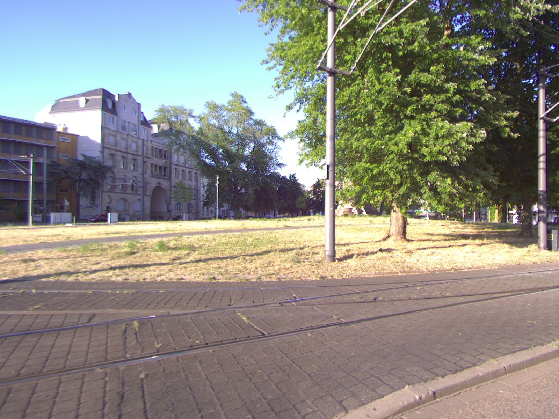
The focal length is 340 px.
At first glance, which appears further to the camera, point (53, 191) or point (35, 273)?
point (53, 191)

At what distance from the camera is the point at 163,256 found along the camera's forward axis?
9.97m

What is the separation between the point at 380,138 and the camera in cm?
1065

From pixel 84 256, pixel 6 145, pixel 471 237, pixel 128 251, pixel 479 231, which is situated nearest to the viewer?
pixel 84 256

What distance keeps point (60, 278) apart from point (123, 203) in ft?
231

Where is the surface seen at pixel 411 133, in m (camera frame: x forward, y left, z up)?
(9.65, -3.78, 2.10)

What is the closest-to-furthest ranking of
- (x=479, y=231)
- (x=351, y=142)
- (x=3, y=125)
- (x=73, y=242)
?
1. (x=351, y=142)
2. (x=73, y=242)
3. (x=479, y=231)
4. (x=3, y=125)

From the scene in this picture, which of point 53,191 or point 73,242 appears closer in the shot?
point 73,242

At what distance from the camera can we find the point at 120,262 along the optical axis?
916 cm

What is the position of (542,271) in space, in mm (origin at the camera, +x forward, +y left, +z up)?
(8798, -7071, -1589)

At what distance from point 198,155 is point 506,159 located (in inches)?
2078

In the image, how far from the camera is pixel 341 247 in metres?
10.8

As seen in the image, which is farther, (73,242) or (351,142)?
(73,242)

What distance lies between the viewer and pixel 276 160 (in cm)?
6687

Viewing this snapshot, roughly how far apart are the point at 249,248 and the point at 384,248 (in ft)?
14.4

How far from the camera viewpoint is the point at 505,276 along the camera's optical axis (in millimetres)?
7914

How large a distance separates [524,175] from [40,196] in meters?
71.2

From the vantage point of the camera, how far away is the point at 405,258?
944 cm

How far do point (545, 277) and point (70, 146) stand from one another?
249ft

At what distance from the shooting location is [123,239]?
14069mm

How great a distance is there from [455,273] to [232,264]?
18.1ft

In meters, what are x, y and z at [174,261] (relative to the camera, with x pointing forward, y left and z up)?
(9.36, 2.78, -1.34)

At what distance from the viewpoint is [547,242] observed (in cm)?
1340
